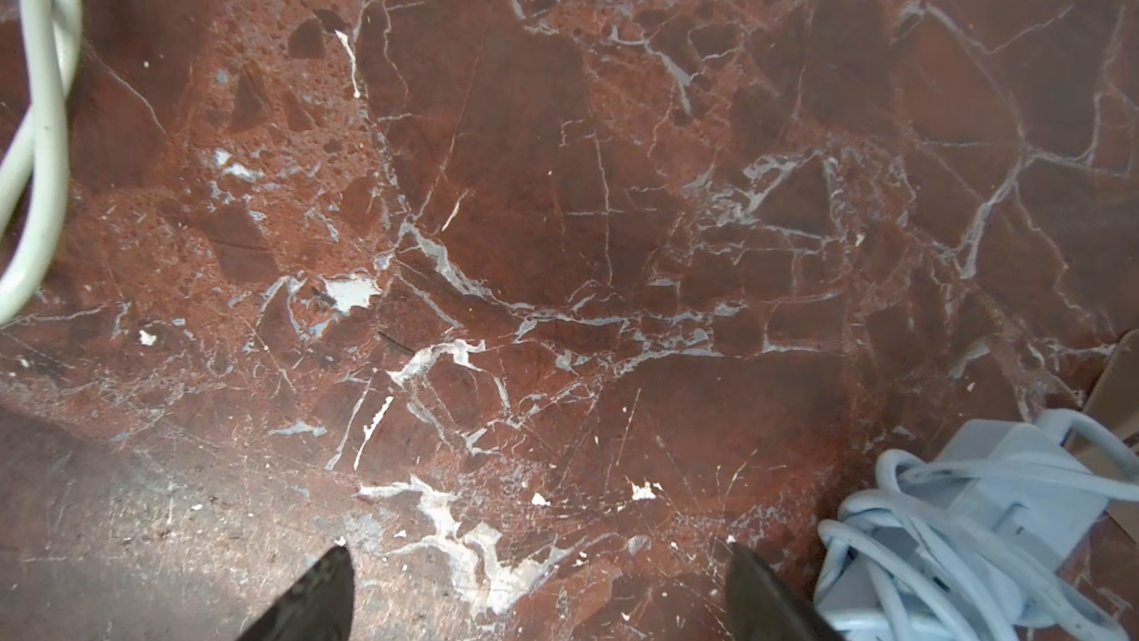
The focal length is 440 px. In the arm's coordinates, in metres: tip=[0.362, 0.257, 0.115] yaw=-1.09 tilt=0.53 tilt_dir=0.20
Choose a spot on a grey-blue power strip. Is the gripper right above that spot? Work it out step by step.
Grey-blue power strip: at (944, 531)
Spot straight below the gripper: (501, 445)
Offset right in the picture ≈ 0.182 m
Offset up in the picture ≈ -0.028 m
Picture right, in the arm's axes = (cos(yaw), sin(yaw)) = (cos(-1.09), sin(-1.09)) = (0.462, -0.887)
Picture up, in the arm's axes = (-sin(yaw), cos(yaw)) = (0.887, 0.462)
Move = offset right * picture right + offset up * picture up = 0.182 * (0.462, -0.887) + (-0.028) * (0.887, 0.462) = (0.059, -0.174) m
Target = tip + move = (0.362, 0.257) + (0.059, -0.174) = (0.421, 0.083) m
Length of the move = sqrt(0.059^2 + (-0.174)^2) = 0.184 m
Lined up (within 0.02 m)? 0.184 >= 0.02, so no
